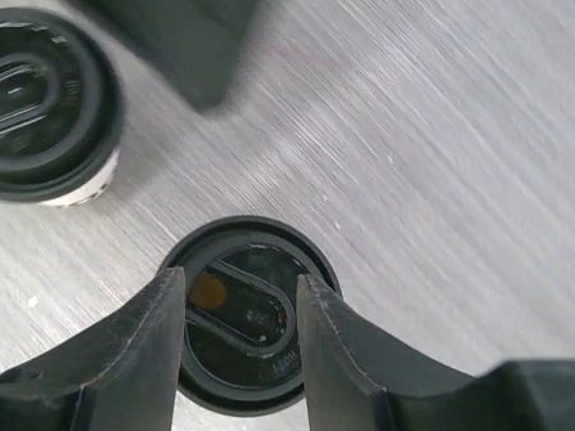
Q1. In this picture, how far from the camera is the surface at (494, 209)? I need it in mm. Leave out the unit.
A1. 386

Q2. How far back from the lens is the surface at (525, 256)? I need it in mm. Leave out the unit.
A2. 386

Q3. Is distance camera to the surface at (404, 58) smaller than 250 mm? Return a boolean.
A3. false

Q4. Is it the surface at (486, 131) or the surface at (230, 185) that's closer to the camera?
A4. surface at (230, 185)

